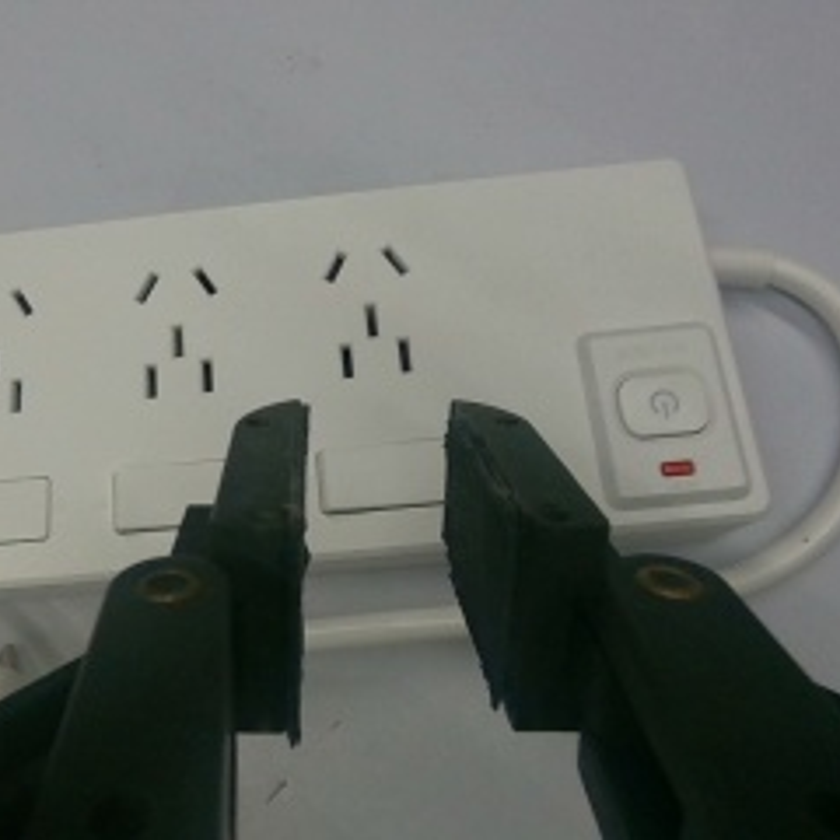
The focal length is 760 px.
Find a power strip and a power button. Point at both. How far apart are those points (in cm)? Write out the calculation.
Power strip: at (36, 365), depth: about 17.5 cm
Power button: at (663, 397), depth: about 15.8 cm
Difference in the image plane: about 13.7 cm
Depth difference = 17.5 - 15.8 = 1.7 cm
Distance = sqrt(difference in the image plane^2 + depth difference^2) = sqrt(13.7^2 + 1.7^2) = 13.8 cm
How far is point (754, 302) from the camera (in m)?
0.189
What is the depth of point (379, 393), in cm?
16.6
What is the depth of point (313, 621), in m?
0.159
